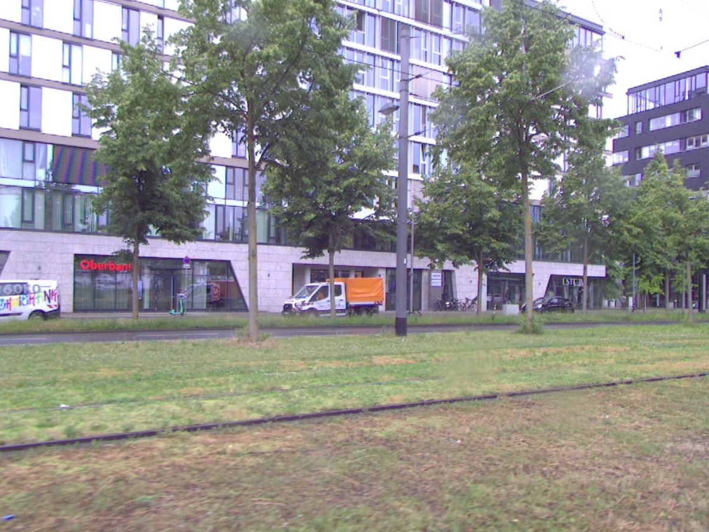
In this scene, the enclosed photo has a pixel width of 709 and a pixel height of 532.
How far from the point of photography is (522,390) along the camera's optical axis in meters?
8.26

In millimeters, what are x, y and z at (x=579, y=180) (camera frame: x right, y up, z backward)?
(14959, 5492, -41315)

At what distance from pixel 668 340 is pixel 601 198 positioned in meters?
24.7

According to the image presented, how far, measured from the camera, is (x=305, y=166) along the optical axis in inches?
649

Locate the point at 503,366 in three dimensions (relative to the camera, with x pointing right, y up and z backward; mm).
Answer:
(2533, -1663, -10402)

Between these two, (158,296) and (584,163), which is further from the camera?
(158,296)

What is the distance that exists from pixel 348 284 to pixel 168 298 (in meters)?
13.0

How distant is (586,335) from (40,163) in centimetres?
3152

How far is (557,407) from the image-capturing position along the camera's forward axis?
7246 mm

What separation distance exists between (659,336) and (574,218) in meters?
27.0

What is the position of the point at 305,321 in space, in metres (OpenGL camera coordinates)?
(-2.30, -2.48, -27.33)

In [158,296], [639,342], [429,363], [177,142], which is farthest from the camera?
[158,296]

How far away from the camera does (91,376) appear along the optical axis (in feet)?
27.1

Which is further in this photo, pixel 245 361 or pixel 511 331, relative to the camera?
pixel 511 331

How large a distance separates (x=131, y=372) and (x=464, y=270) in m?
46.9

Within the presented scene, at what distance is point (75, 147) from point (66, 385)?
105ft

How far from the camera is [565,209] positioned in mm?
41364

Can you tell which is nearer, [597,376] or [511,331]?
[597,376]

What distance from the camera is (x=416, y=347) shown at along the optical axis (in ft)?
44.8

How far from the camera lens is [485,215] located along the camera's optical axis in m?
36.3

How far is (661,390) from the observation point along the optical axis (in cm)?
861

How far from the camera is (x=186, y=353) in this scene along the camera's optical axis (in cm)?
1149

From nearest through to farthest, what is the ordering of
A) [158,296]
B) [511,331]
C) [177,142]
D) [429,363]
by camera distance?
[429,363], [177,142], [511,331], [158,296]
